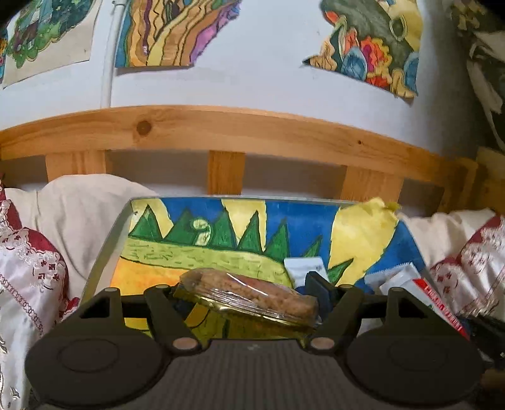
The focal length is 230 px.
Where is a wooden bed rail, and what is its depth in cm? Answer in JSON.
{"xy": [74, 143], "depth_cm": 24.0}
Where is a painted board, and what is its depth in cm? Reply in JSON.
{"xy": [169, 33], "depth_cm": 24.8}
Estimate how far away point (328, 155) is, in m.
0.294
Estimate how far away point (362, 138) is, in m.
0.287
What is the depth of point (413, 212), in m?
0.363
